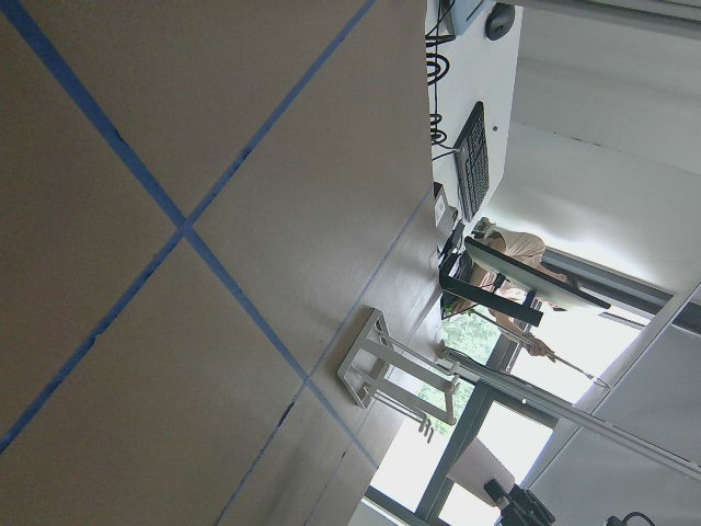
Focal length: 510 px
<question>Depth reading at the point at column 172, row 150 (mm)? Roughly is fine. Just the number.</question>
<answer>362</answer>
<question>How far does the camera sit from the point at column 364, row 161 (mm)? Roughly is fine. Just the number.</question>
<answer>625</answer>
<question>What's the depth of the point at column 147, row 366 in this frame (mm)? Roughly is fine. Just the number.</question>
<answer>427</answer>
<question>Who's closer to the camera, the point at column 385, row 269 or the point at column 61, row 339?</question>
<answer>point at column 61, row 339</answer>
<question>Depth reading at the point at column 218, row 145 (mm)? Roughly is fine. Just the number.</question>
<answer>399</answer>
